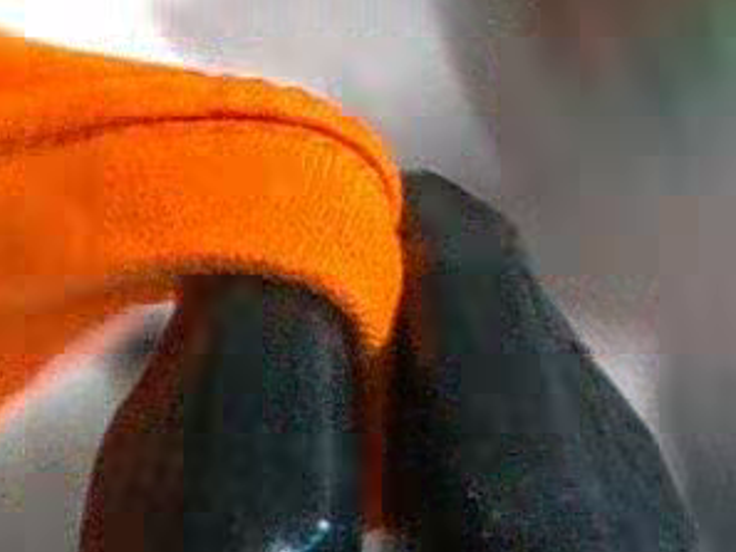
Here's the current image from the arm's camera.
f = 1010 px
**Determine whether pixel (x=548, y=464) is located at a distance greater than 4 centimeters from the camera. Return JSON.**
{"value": true}

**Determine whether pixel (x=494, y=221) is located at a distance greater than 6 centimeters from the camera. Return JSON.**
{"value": true}

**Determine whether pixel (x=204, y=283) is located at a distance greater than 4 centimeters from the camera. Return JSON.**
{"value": true}

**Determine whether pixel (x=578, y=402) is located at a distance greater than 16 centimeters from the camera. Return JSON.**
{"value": false}

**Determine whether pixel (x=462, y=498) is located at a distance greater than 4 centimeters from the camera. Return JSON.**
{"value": true}

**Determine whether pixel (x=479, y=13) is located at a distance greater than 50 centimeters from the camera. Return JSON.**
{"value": true}

